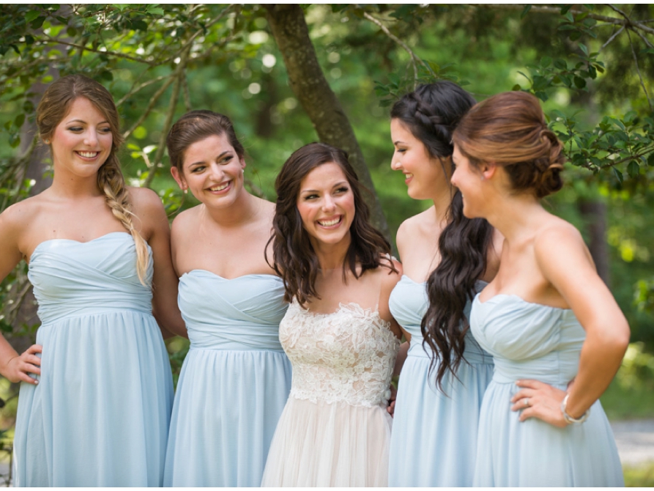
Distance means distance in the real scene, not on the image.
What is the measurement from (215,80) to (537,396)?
992 cm

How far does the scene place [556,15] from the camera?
5.80 meters

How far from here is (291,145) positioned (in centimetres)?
1193

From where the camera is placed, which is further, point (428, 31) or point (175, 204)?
point (428, 31)

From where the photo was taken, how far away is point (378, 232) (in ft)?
10.9

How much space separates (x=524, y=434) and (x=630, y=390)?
13.8 meters

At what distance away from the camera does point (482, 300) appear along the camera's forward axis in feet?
8.36

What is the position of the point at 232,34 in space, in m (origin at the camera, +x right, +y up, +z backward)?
(-0.68, 1.52, -4.92)

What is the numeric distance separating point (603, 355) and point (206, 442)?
1.93m

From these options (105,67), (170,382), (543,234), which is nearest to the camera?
(543,234)

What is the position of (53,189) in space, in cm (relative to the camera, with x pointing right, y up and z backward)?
(-135, 28, -339)

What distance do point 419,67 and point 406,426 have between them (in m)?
2.14

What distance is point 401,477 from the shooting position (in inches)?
114

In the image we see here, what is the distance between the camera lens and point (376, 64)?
238 inches

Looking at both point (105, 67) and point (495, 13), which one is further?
point (495, 13)

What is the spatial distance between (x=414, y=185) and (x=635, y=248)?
14.6 meters

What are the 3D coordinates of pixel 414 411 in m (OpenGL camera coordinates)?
(0.37, -0.70, -2.90)

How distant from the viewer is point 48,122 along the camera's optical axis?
328 cm

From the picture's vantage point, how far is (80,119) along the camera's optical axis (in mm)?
3253

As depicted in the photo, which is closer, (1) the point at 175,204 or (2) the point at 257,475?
(2) the point at 257,475

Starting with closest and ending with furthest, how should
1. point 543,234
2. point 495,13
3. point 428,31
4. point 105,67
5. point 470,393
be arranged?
1. point 543,234
2. point 470,393
3. point 105,67
4. point 495,13
5. point 428,31

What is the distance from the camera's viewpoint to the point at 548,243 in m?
2.28

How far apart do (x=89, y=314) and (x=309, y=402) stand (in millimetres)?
1129
